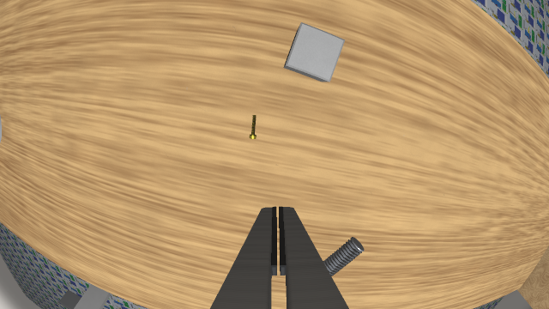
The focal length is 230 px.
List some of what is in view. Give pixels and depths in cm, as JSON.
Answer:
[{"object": "bolt", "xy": [252, 134], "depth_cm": 18.6}, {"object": "block", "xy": [314, 53], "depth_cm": 14.0}]

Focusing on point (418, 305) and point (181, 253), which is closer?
point (181, 253)

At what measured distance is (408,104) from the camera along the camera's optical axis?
182mm

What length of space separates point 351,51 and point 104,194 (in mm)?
292

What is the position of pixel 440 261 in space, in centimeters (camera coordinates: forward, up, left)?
(25.0, -15.7, -24.3)

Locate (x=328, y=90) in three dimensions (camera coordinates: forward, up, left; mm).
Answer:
(179, 52, -44)

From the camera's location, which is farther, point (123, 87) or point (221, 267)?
point (221, 267)

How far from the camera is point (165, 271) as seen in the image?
245mm

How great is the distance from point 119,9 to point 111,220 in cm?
23.1

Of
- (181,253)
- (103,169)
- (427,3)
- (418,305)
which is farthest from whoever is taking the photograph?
(418,305)

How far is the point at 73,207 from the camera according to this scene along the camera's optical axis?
218 mm

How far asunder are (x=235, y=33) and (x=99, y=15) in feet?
0.480

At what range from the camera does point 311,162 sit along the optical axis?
19.9 centimetres

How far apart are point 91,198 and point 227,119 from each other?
201 millimetres

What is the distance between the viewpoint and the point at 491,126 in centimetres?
18.7

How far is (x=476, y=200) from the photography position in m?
0.219

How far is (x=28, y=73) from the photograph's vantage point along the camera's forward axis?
0.159m

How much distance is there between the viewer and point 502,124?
18.6 cm
